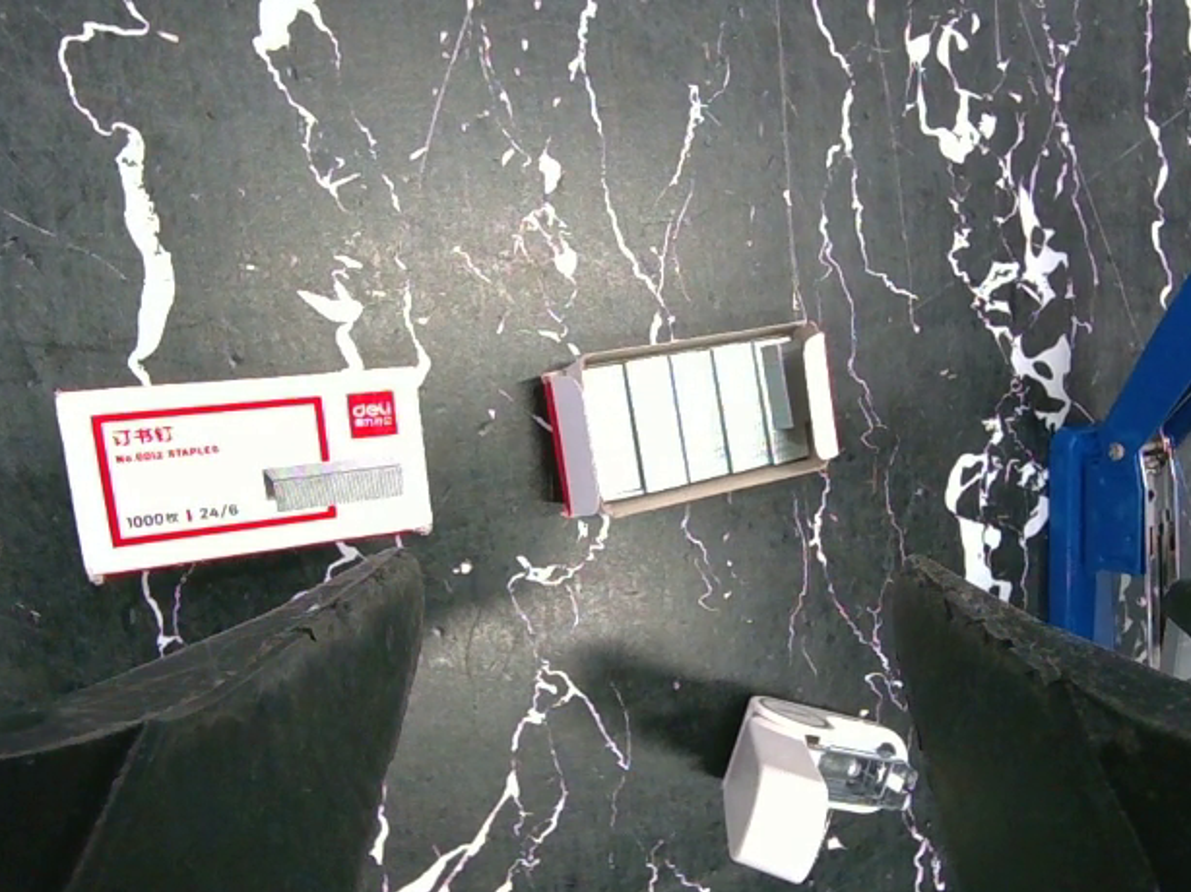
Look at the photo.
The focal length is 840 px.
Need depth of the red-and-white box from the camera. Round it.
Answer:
7 inches
